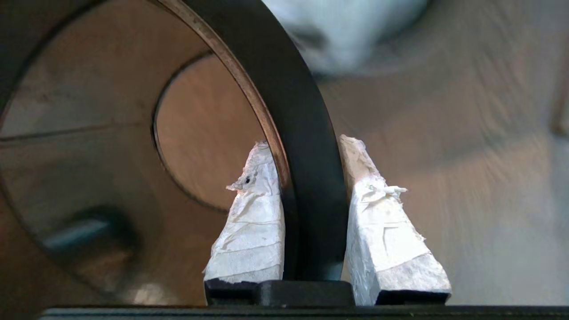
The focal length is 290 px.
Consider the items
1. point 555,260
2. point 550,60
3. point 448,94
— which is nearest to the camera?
point 448,94

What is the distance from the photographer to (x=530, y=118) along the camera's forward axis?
0.610 m

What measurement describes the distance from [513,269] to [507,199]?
0.185 meters

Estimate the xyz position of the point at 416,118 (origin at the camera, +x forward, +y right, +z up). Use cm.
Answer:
(48.4, 22.3, 7.6)

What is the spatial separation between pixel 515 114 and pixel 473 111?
0.133 metres

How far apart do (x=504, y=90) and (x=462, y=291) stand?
46.1 centimetres

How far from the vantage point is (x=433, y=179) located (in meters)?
0.519

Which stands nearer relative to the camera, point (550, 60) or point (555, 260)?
point (550, 60)

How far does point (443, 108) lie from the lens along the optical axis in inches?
19.61

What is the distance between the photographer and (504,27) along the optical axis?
566mm

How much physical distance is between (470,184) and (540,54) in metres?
0.298

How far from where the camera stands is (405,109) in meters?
0.476

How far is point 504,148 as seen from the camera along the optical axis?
2.040 ft

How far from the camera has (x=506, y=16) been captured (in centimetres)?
56.1

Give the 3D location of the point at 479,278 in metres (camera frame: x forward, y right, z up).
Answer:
(0.687, 0.471, -0.280)

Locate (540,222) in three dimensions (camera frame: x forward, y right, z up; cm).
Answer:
(66.6, 60.0, -14.1)

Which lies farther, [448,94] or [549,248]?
[549,248]

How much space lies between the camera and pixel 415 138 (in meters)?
0.492

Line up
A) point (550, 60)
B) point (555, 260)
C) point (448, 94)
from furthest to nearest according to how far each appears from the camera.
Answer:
point (555, 260), point (550, 60), point (448, 94)

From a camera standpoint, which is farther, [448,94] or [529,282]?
[529,282]

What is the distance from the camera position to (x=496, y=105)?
0.599 m

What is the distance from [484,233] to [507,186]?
117 millimetres

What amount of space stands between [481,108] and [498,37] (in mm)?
144
